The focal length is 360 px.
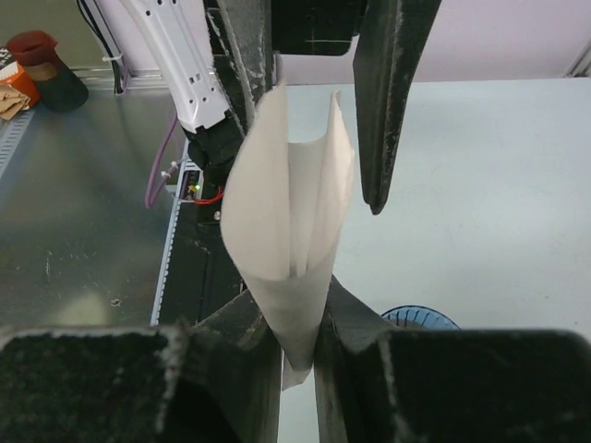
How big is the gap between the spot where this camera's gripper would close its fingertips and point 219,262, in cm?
43.4

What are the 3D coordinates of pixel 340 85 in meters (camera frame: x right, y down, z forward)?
(0.088, -0.299, 0.780)

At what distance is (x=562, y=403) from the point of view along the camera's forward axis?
0.098ft

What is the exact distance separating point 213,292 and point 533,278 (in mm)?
482

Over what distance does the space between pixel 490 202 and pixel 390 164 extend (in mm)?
573

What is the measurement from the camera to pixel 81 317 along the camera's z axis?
20.66 inches

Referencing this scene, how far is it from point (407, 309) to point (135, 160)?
1.895 ft

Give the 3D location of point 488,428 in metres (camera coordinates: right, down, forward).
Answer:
(0.015, 0.017, 0.029)

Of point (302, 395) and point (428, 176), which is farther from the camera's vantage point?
point (428, 176)

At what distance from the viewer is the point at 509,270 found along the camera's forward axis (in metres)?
0.55

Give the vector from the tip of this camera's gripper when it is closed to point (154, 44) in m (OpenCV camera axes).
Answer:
(-0.172, -0.231, 0.279)

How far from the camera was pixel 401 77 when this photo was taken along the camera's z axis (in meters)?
0.11

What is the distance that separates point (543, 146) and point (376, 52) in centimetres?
71.6

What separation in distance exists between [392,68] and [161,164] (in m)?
0.64

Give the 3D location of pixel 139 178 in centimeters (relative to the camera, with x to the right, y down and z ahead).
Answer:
(-29.2, -8.2, 65.8)

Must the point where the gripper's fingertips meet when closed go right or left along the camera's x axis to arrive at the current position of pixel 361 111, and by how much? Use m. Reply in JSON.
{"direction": "right", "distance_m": 0.025}

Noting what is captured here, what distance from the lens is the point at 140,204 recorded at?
62.8 centimetres

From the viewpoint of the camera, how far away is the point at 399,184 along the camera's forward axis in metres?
0.64

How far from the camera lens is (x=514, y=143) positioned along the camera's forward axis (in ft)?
2.24

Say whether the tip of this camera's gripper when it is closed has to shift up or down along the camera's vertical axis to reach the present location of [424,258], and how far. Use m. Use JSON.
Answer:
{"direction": "down", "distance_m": 0.038}

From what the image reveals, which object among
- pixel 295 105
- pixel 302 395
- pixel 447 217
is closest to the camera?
pixel 302 395

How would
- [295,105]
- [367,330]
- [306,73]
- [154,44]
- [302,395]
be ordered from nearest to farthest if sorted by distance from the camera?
[367,330] → [154,44] → [302,395] → [295,105] → [306,73]

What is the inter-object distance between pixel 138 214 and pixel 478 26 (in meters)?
0.76

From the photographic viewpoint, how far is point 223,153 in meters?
0.54

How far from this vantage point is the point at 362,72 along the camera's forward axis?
136 millimetres

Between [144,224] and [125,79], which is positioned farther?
[125,79]
